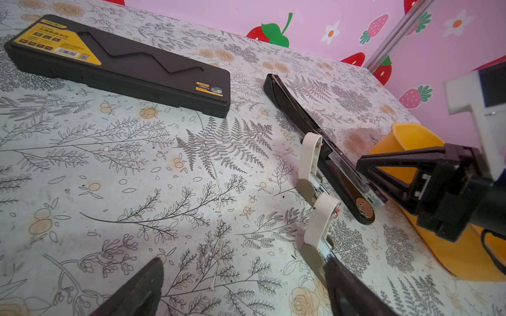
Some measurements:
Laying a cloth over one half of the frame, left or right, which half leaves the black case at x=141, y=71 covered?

Left

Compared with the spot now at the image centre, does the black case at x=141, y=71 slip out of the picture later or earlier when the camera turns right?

Earlier

